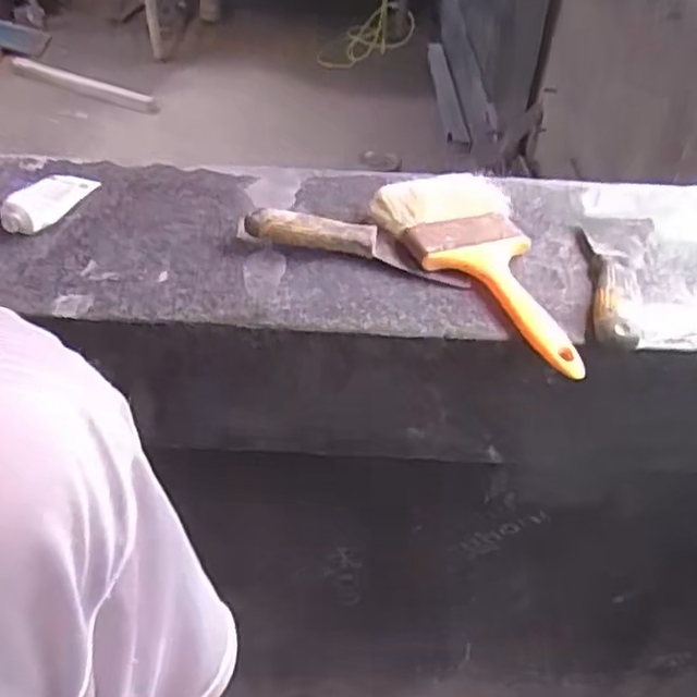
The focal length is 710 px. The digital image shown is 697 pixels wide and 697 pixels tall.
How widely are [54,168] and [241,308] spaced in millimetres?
270

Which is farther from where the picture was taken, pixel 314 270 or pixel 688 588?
pixel 688 588

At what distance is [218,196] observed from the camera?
2.058 ft

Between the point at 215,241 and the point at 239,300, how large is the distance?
7.6 cm

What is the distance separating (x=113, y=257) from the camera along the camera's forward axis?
0.567 m

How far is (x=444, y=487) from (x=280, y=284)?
300 mm

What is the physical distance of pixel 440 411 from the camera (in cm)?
55.4

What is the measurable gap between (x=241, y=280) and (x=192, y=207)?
109mm

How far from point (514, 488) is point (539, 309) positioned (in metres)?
0.266

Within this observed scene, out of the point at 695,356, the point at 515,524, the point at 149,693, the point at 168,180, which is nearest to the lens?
the point at 149,693

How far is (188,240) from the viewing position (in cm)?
57.8

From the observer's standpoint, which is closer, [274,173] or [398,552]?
[274,173]

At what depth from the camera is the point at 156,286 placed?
1.765 ft

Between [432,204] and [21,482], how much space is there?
482 mm

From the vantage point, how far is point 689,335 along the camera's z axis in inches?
20.22

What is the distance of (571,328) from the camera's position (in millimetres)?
523

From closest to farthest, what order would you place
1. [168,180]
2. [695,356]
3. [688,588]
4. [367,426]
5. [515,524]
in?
[695,356]
[367,426]
[168,180]
[515,524]
[688,588]

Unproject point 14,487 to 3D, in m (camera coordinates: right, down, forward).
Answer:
(-0.066, 0.027, 0.141)

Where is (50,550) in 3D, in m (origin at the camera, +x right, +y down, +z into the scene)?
(-0.063, 0.043, 0.150)

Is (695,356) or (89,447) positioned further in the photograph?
(695,356)

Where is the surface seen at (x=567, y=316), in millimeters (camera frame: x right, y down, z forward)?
(164, -24, 531)

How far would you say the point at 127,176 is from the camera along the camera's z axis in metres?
0.646

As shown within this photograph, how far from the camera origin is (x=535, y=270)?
56.0 cm
